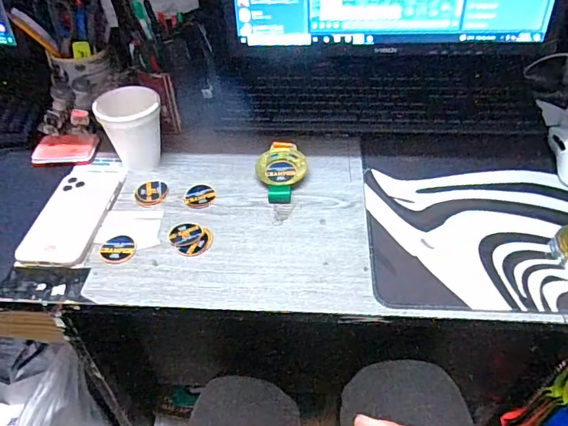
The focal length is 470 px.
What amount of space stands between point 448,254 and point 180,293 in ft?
0.93

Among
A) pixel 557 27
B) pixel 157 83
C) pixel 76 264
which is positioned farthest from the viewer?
pixel 557 27

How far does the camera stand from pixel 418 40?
658 millimetres

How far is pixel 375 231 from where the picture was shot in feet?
1.75

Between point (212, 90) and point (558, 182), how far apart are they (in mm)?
468

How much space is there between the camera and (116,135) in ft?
1.94

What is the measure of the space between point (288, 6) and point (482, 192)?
355 millimetres

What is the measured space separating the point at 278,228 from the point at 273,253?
38 mm

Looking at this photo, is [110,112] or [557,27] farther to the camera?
[557,27]

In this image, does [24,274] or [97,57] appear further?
[97,57]

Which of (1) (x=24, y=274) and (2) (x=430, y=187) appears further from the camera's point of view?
(2) (x=430, y=187)

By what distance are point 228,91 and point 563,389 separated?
55.0 centimetres

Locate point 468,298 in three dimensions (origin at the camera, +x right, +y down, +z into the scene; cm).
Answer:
(18.0, 8.3, 46.1)

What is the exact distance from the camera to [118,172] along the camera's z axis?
62.0 centimetres

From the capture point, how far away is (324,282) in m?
0.49

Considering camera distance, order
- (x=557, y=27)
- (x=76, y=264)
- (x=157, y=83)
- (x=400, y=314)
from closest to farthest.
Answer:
(x=400, y=314) < (x=76, y=264) < (x=157, y=83) < (x=557, y=27)

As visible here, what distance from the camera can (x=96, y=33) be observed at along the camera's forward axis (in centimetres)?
66.5

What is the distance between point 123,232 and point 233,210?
0.421 ft

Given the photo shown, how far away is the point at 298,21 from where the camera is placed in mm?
648

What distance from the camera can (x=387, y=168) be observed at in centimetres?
65.3

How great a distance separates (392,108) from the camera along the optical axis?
2.200 feet

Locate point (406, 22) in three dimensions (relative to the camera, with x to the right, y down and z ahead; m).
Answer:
(0.167, -0.261, 0.647)

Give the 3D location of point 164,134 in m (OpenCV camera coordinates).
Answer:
(-0.165, -0.108, 0.652)
